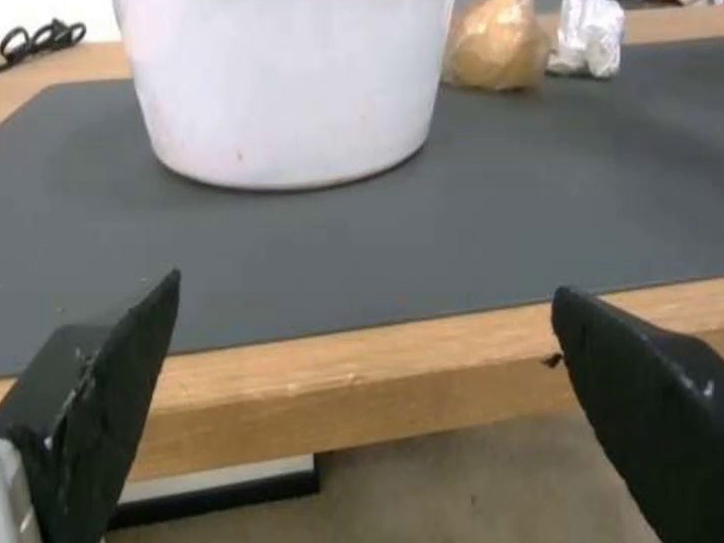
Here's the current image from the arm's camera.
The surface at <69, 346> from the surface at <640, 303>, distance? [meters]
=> 0.195 m
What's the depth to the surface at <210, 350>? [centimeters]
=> 17.0 cm
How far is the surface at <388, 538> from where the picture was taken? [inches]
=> 40.1 in
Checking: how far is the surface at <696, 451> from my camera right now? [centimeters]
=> 8.6 cm
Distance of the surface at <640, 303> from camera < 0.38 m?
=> Yes
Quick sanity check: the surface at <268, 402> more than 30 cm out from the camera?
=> No
